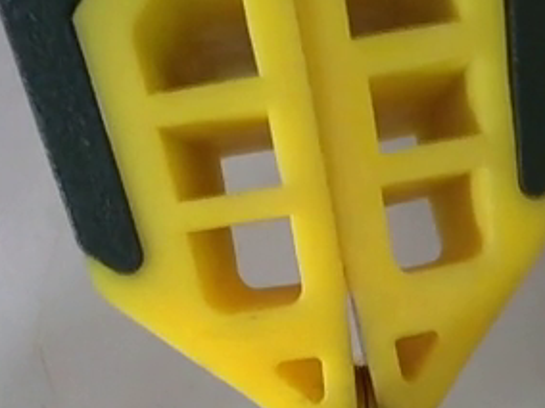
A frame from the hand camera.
I need to know: is the point at 43,188 over 60 cm from the camera?

No

Can you tell if the point at 308,320 is more than 14 cm away from the camera?

No

Please report the distance between the lens and the point at 221,29. Roughly is fine.

8 cm

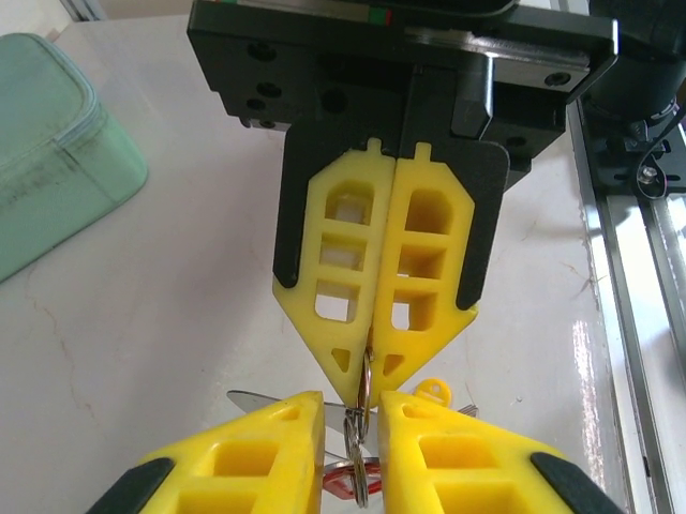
I need to know: is the point at 476,208 over 16 cm from the camera?

No

Can you tell if the point at 658,427 is more than 10 cm away from the camera?

Yes

Please report the distance between the lens and the point at 504,86. Roughly is fine.

11 cm

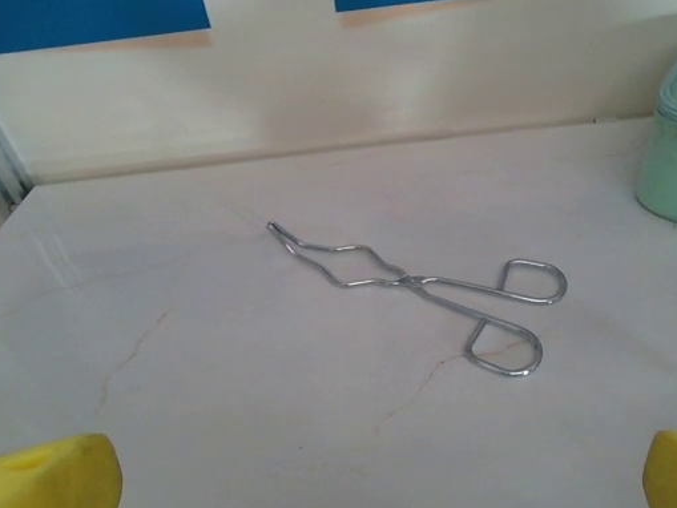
I need to know: is the point at 418,361 over 58 cm from the camera?

No

Can you tell if the point at 87,269 is more than 20 cm away from the camera?

Yes

Please report the distance between the lens and the point at 127,185. Roughly is fine.

57 cm

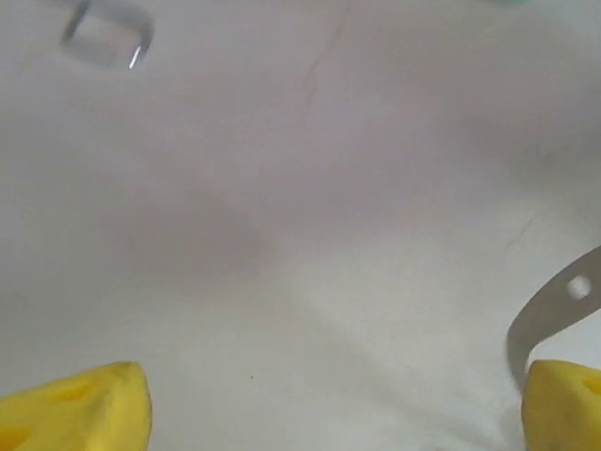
I need to know: is the point at 565,157 over 16 cm from the camera?

Yes

Can you tell if the point at 394,140 is more than 58 cm away from the camera?

No

Please report the distance between the lens and the point at 104,251. Roughly is fine.

27 cm

